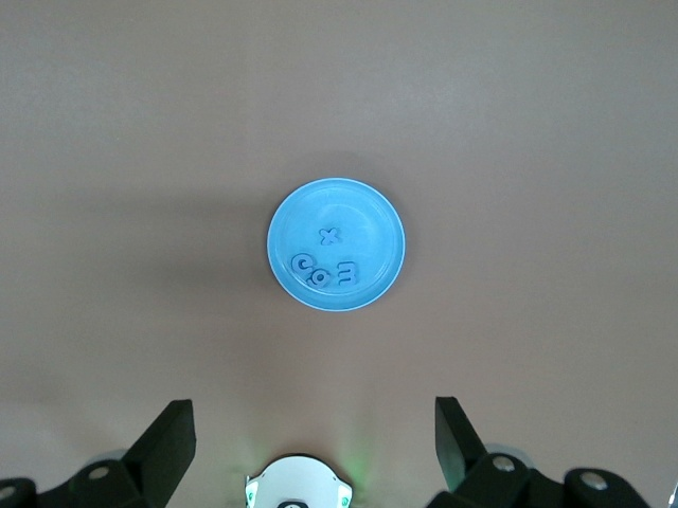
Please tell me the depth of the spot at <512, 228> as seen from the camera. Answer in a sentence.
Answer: From the viewpoint of this photo, the spot at <512, 228> is 23.6 inches away.
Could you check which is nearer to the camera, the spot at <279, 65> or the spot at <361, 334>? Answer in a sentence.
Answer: Looking at the spot at <279, 65> and the spot at <361, 334>, what sits nearer the lens is the spot at <279, 65>.
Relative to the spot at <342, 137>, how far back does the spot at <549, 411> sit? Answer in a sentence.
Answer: The depth of the spot at <549, 411> minus the depth of the spot at <342, 137> comes out to 4.5 inches.
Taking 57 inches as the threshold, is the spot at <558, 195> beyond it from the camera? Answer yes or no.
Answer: no
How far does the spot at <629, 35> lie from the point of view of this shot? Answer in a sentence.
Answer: In camera coordinates, the spot at <629, 35> has a depth of 20.9 inches.
